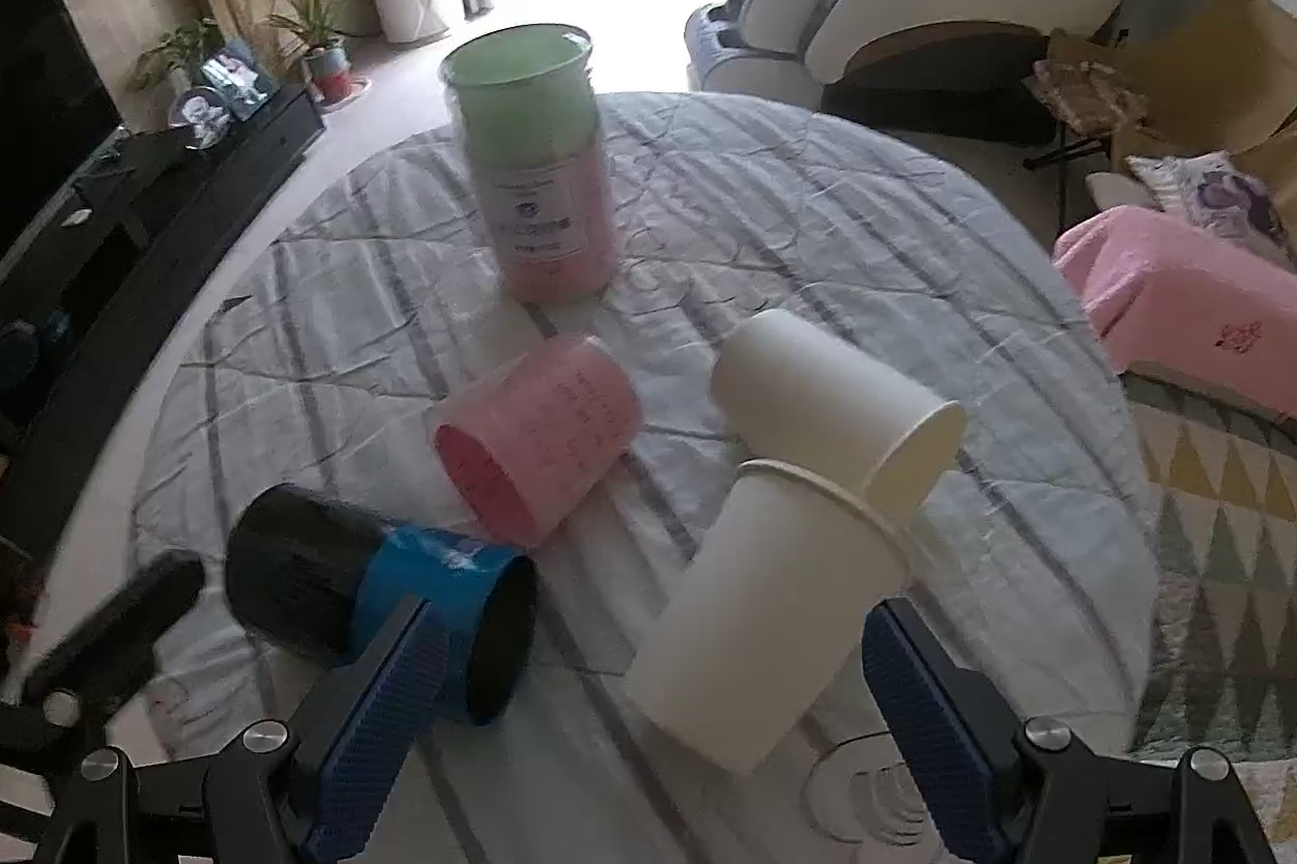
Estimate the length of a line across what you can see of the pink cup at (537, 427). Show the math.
True size ≈ 5.7 cm
Opposite edges: (500, 368), (584, 499)
Size in pixels = √((584 − 500)² + (499 − 368)²) = 156 px
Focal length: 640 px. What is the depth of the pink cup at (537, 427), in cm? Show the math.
Distance from the camera = focal length × true size ÷ size in pixels = 640 × 5.7 ÷ 156 = 23.4 cm
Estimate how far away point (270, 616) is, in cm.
18.9
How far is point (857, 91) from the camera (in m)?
1.503
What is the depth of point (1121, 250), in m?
0.604
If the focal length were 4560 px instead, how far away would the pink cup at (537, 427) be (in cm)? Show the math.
Distance from the camera = focal length × true size ÷ size in pixels = 4560 × 5.7 ÷ 156 = 166.6 cm
